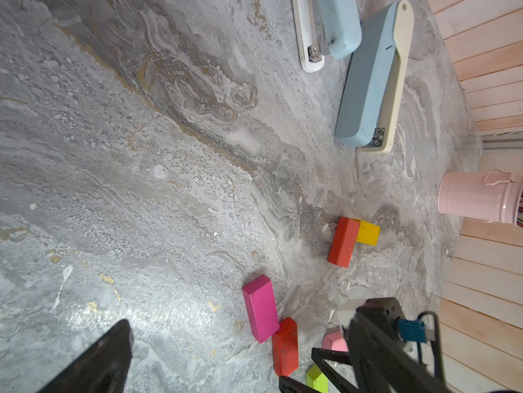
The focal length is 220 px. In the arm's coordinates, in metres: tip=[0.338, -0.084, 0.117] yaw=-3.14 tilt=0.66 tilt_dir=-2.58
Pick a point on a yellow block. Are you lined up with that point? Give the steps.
Yellow block: pixel (368, 233)
Going straight down, the gripper lands at: (172, 252)
Offset right in the image ≈ 0.268 m
Offset up in the image ≈ -0.021 m, ignoring height (the point only appears above the landing spot because of the viewpoint)
Image right, in the arm's axes = (cos(yaw), sin(yaw)) = (cos(-3.14), sin(-3.14)) = (-1.000, -0.002)
Image up, in the arm's axes = (-sin(yaw), cos(yaw)) = (0.002, -1.000)
Move = offset right × image right + offset up × image up = 0.268 × (-1.000, -0.002) + (-0.021) × (0.002, -1.000) = (-0.268, 0.020) m
Goal = tip + move = (0.338, -0.084) + (-0.268, 0.020) = (0.070, -0.064) m
Distance to move = √((-0.268)² + 0.020²) = 0.269 m
Lined up (within 0.02 m)? 0.269 ≥ 0.02, so no
